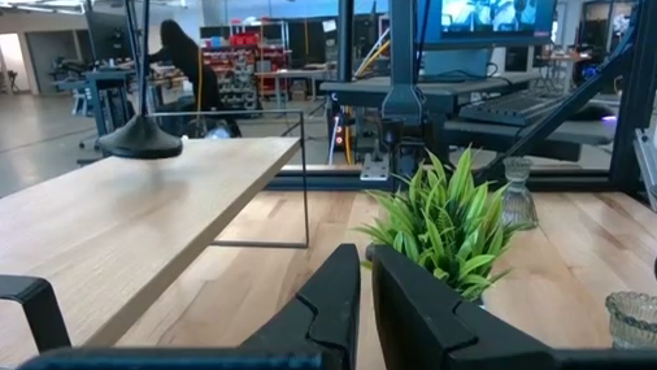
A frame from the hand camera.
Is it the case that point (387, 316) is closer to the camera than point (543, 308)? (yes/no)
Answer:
Yes
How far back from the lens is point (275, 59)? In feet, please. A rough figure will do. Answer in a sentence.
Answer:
The picture puts point (275, 59) at a depth of 12 ft.
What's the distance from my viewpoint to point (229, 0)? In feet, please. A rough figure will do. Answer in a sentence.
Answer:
The camera sees point (229, 0) at a depth of 12 ft.
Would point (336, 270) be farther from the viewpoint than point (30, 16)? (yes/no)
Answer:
No
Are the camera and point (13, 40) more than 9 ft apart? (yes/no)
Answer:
Yes
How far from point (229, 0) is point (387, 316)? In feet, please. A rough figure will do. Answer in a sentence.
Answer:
In the real scene, point (387, 316) and point (229, 0) are separated by 14 ft, point to point.
